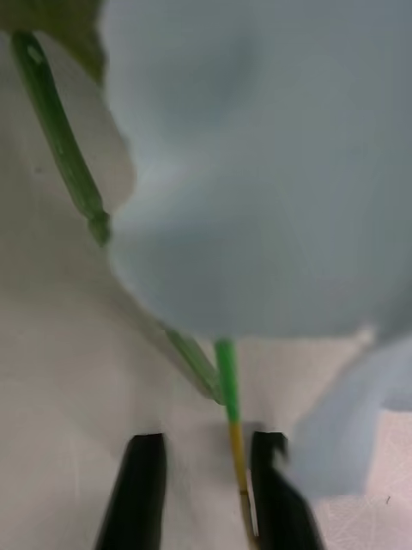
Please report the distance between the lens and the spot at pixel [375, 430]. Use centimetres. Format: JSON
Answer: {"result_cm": 9.8}
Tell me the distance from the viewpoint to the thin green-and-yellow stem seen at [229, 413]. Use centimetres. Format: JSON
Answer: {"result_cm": 9.4}
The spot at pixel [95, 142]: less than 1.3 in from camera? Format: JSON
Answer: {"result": false}
